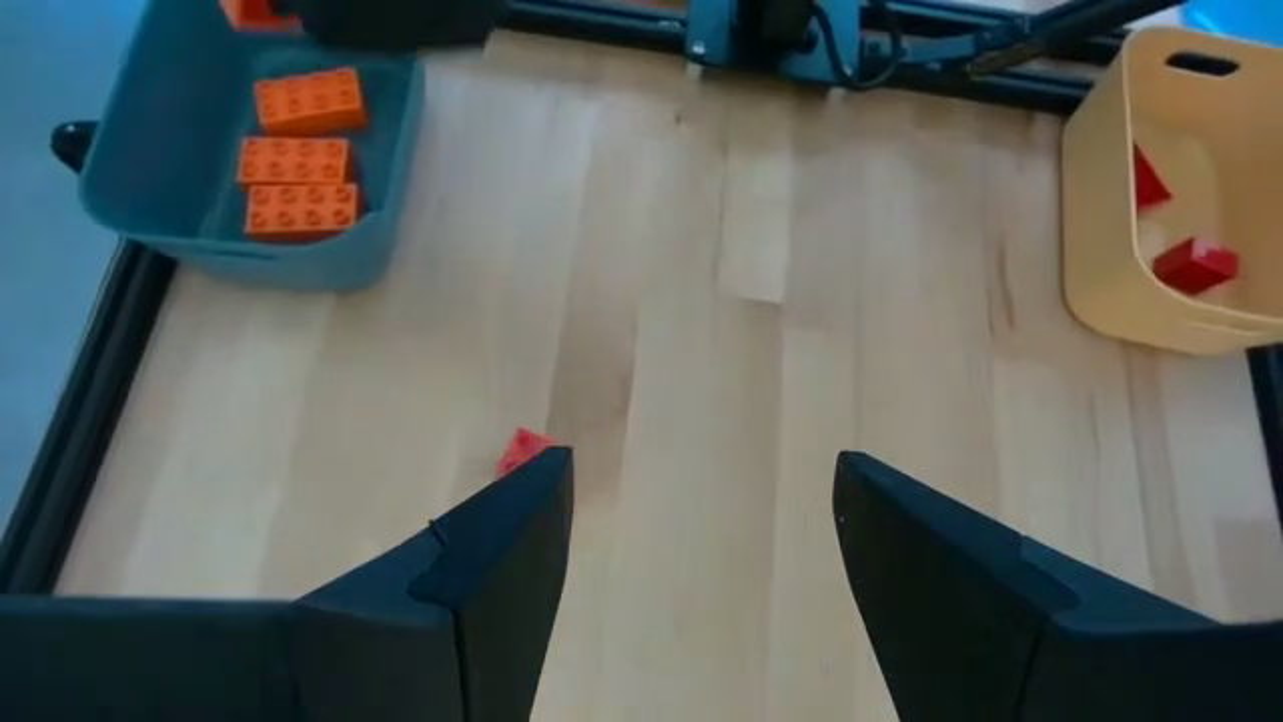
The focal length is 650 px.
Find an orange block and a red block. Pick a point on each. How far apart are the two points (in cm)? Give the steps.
Orange block: pixel (309, 103), depth ≈ 42.3 cm
Red block: pixel (1195, 267), depth ≈ 43.6 cm
Gap in the image plane ≈ 60.4 cm
Depth gap = 43.6 - 42.3 = 1.3 cm
Total distance = √(gap in the image plane² + depth gap²) = √(60.4² + 1.3²) = 60.4 cm
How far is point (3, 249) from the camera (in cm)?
117.9
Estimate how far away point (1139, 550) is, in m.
0.400
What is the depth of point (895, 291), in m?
0.441
